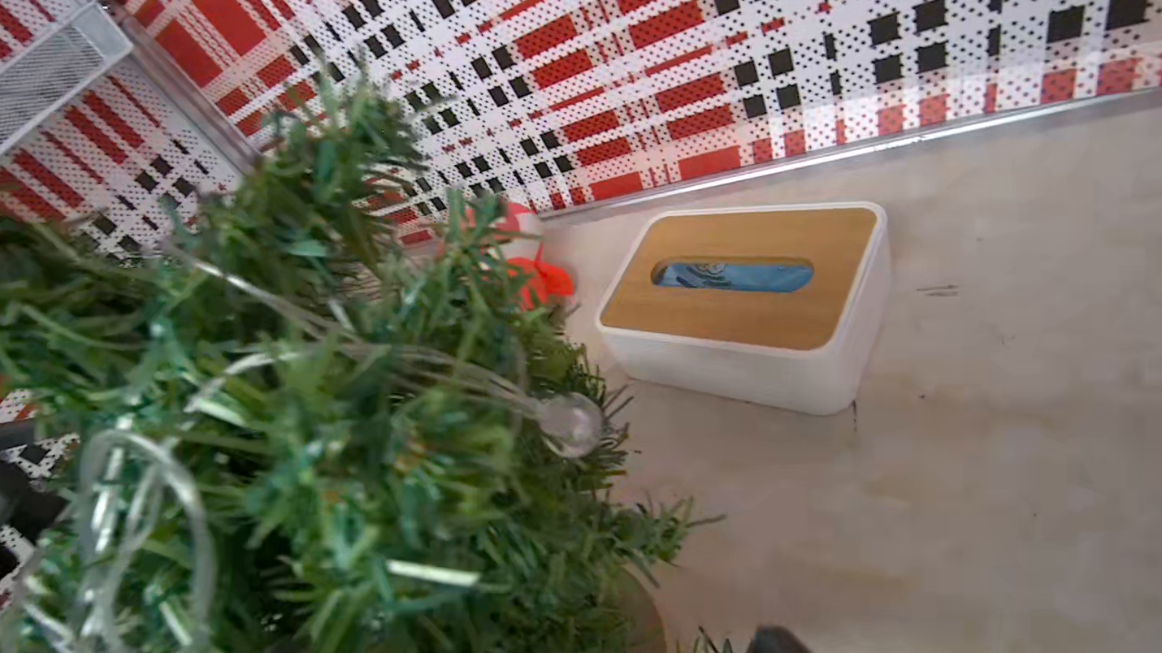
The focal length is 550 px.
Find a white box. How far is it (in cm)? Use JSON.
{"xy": [773, 349], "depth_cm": 33.6}
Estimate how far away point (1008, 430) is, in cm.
29.9
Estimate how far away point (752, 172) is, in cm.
56.0
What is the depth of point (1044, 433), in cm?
29.0
